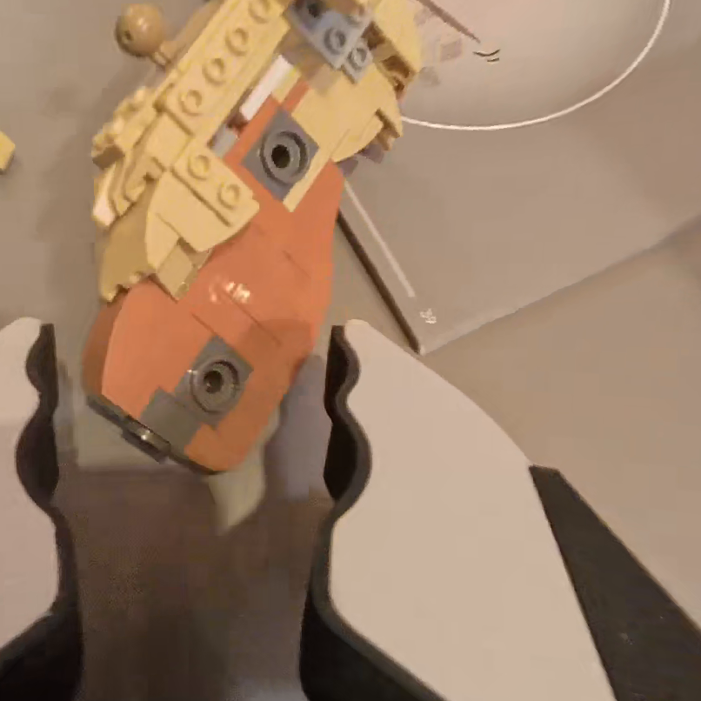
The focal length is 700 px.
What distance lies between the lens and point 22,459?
0.084 m

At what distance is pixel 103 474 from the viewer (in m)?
0.155

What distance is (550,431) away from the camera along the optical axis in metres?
0.174

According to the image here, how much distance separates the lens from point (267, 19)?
140 millimetres

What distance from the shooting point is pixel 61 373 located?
0.530ft

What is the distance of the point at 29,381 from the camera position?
3.82 inches

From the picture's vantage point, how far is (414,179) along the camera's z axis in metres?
0.188

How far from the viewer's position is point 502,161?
0.193 metres

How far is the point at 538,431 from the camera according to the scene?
17.4 cm
